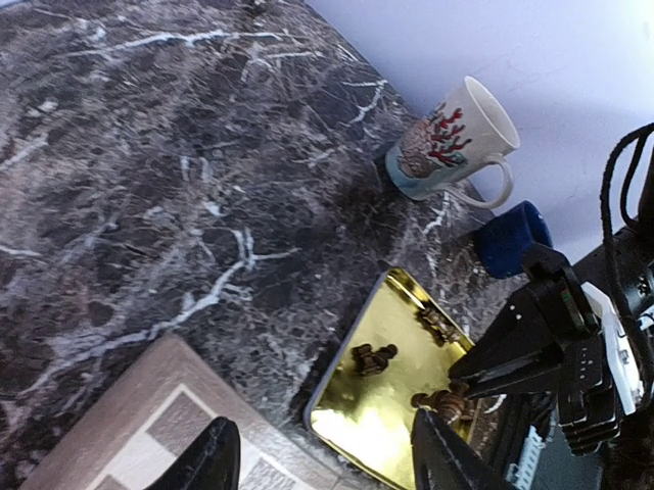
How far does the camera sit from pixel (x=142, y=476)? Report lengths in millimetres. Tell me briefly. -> Somewhere near 135 mm.
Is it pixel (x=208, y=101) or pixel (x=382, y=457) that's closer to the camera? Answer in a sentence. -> Pixel (x=382, y=457) is nearer.
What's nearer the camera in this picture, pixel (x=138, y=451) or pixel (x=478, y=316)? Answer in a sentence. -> That's pixel (x=138, y=451).
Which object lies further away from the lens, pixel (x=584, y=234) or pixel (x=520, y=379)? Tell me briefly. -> Pixel (x=584, y=234), I'd say.
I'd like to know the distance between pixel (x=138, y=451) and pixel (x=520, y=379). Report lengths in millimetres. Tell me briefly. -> Somewhere around 219 mm.
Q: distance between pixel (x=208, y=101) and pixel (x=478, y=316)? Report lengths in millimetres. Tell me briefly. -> 383 mm or so.
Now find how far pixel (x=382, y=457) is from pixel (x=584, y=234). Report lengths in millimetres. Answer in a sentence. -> My estimate is 556 mm.
